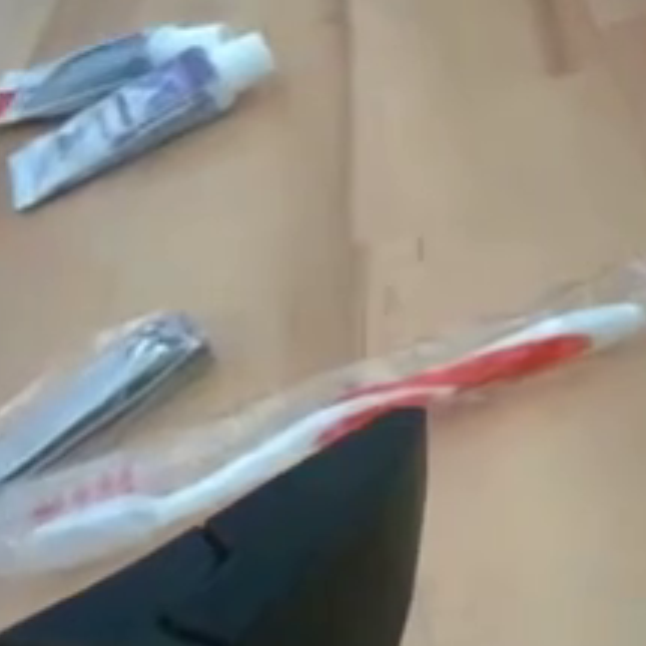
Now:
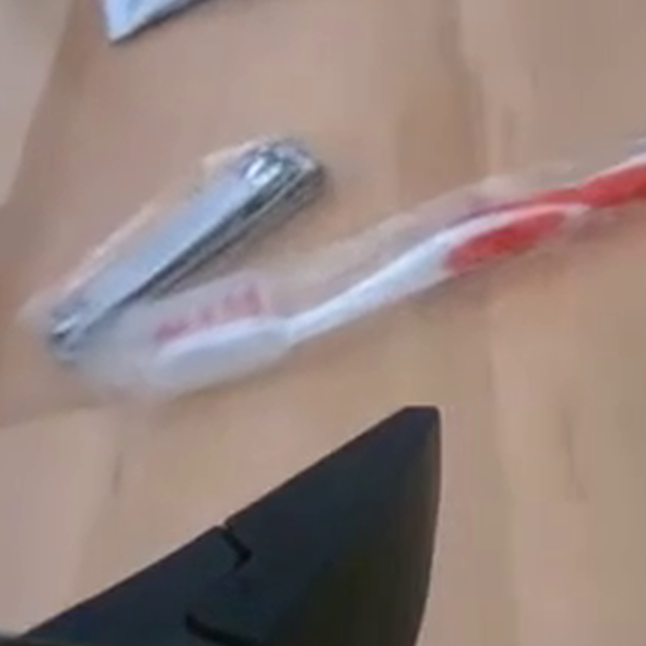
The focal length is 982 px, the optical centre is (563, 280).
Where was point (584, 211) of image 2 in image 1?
[451, 393]
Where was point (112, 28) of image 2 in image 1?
[17, 198]
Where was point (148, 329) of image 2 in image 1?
[23, 508]
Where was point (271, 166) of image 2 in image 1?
[158, 344]
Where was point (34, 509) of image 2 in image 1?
out of view
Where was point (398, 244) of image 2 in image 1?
[275, 422]
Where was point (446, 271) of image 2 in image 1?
[317, 451]
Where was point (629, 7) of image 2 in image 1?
[508, 186]
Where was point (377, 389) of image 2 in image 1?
hidden
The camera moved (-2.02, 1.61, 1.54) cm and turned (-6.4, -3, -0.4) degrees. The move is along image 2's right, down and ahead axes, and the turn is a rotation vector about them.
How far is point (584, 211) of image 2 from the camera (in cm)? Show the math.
In image 1: (451, 393)
Lens distortion: small
With the camera's turn undone = (451, 393) rotated by (6.4, 3, 0.4) degrees = (503, 282)
Shift in x = 503 - 584 = -81 px
Pixels from centre = 503 - 563 = -60 px
Depth = (focal length * move right - pixels from centre * move ahead) / shift = (982 * (-2.02) - (-60) * 1.54) / (-81) = (-1983.64 - (-92.4)) / (-81) = -1891.24 / (-81) = 23.3 cm
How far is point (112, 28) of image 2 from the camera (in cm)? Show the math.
In image 1: (17, 198)
Lens distortion: small
With the camera's turn undone = (17, 198) rotated by (6.4, 3, 0.4) degrees = (76, 86)
Shift in y = 86 - 28 = 58 px
Pixels from centre = 86 - 280 = -194 px
Depth = (focal length * move down - pixels from centre * move ahead) / shift = (982 * 1.61 - (-194) * 1.54) / 58 = (1581.02 - (-298.76)) / 58 = 1879.78 / 58 = 32.4 cm
